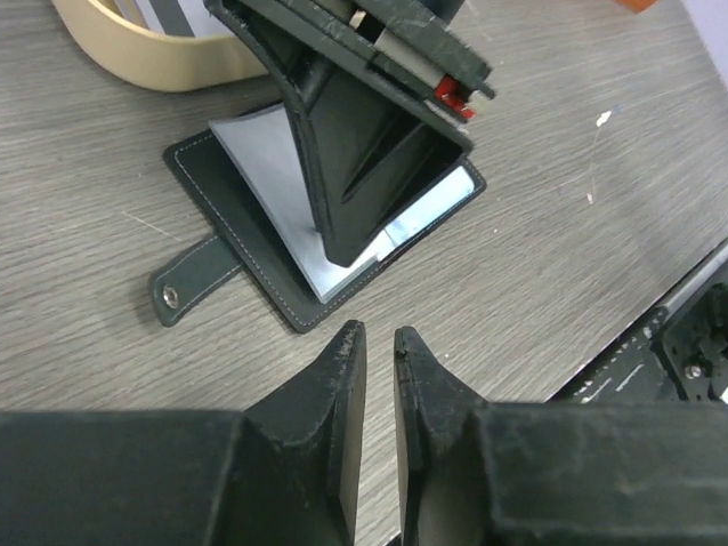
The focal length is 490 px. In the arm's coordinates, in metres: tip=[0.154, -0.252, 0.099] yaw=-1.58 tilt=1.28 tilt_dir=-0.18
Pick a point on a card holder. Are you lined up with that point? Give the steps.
Card holder: at (245, 242)
Spot straight below the gripper: (279, 376)
Error right in the image ≈ -0.024 m
Error up in the image ≈ 0.057 m
Image right, in the arm's axes = (cos(yaw), sin(yaw)) = (cos(-1.58), sin(-1.58)) = (-0.009, -1.000)
Image up, in the arm's axes = (-sin(yaw), cos(yaw)) = (1.000, -0.009)
Move = error right · image right + error up · image up = -0.024 · (-0.009, -1.000) + 0.057 · (1.000, -0.009) = (0.057, 0.023) m
Target = tip + move = (0.154, -0.252) + (0.057, 0.023) = (0.211, -0.229) m
Distance to move = √(0.057² + 0.023²) = 0.061 m
Lined up (within 0.02 m)? 0.061 ≥ 0.02, so no
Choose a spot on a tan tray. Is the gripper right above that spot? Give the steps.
Tan tray: at (169, 63)
Spot straight below the gripper: (279, 376)
Error right in the image ≈ -0.069 m
Error up in the image ≈ 0.116 m
Image right, in the arm's axes = (cos(yaw), sin(yaw)) = (cos(-1.58), sin(-1.58)) = (-0.009, -1.000)
Image up, in the arm's axes = (-sin(yaw), cos(yaw)) = (1.000, -0.009)
Move = error right · image right + error up · image up = -0.069 · (-0.009, -1.000) + 0.116 · (1.000, -0.009) = (0.117, 0.068) m
Target = tip + move = (0.154, -0.252) + (0.117, 0.068) = (0.271, -0.184) m
Distance to move = √(0.117² + 0.068²) = 0.135 m
Lined up (within 0.02 m)? 0.135 ≥ 0.02, so no
